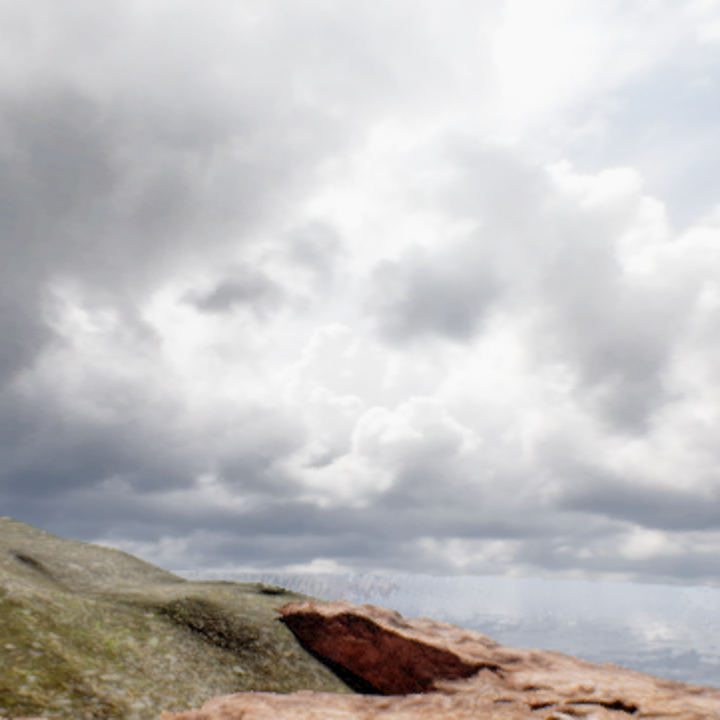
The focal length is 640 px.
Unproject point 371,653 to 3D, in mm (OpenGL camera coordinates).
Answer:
(689, -36887, -80685)

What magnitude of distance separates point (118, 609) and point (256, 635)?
1728 centimetres

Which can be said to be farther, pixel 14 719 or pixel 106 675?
pixel 106 675

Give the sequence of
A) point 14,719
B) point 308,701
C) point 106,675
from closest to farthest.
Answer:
1. point 14,719
2. point 106,675
3. point 308,701

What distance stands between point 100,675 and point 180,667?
951cm

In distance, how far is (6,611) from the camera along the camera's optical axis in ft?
209

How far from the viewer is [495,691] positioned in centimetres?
8024

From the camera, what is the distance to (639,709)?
242ft

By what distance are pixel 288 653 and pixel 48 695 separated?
3118cm

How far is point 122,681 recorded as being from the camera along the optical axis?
57.5 metres

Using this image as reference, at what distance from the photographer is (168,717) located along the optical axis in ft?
176

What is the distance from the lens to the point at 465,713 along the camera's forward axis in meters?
64.3

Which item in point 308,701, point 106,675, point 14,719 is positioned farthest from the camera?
point 308,701

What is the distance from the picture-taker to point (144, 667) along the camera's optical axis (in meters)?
62.4

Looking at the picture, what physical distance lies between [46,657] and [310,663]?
3114cm

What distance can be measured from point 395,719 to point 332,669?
644 inches

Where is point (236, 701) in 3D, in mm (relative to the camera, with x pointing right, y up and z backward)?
(-12221, -32508, -59540)

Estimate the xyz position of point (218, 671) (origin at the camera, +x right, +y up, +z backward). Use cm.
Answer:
(-1554, -3315, -6626)

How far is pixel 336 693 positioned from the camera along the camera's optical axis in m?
71.1

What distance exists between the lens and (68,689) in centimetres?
5303

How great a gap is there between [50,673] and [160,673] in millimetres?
11421

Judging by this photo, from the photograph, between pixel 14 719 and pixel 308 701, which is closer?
pixel 14 719
